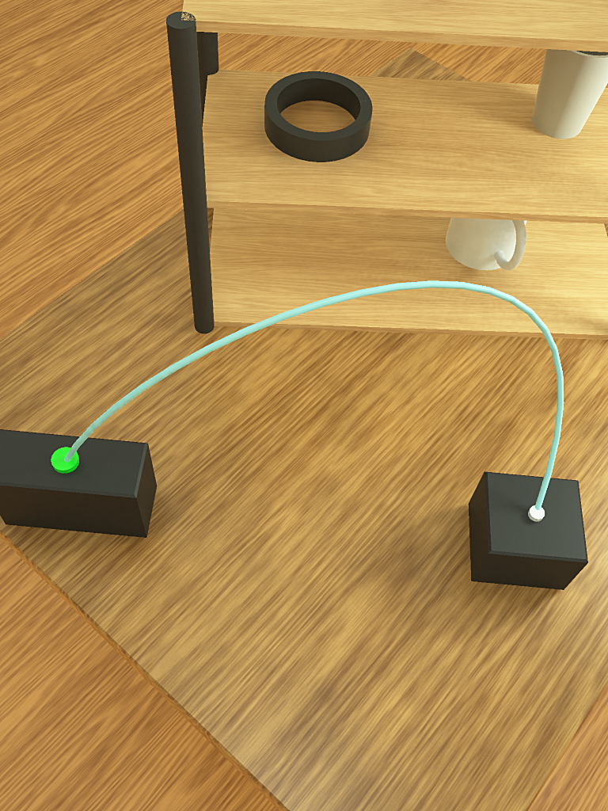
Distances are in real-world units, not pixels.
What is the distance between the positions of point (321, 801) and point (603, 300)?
0.581m

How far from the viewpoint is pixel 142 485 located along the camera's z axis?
2.182 ft

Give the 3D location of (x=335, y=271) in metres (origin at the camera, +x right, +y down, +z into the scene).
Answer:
(0.034, -0.145, 0.883)

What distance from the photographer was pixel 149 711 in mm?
1271

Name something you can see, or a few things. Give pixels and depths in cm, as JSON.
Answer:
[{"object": "cup", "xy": [568, 91], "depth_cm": 72.2}]

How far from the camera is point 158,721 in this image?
4.146 ft

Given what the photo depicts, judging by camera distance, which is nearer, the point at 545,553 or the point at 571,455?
the point at 545,553

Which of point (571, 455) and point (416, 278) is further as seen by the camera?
point (416, 278)

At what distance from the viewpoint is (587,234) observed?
0.934m

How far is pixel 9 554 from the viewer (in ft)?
4.584

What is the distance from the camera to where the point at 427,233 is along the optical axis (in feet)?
3.025

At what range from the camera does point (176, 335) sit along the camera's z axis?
83.5cm

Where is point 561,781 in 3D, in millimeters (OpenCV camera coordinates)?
(393, 574, 1249)

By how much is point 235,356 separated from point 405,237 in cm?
24.8

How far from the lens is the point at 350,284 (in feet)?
2.868

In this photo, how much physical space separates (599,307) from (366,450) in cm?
31.3

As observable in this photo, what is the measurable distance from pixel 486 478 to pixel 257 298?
0.314 metres

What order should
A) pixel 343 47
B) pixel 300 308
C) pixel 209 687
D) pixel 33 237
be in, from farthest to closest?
pixel 343 47 → pixel 33 237 → pixel 209 687 → pixel 300 308
